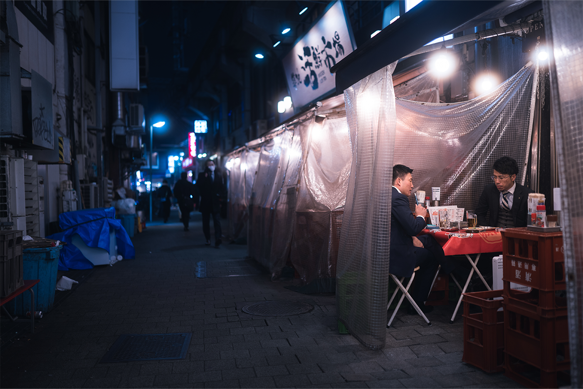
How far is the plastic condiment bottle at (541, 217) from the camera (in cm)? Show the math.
Opposite edges: (541, 204), (541, 227)
True span ≈ 19.2 cm
Span in pixels = 227 - 204 = 23 px
Focal length ≈ 430 px
Depth = focal length · true span / span in pixels = 430 · 19.2 / 23 = 359.0 cm
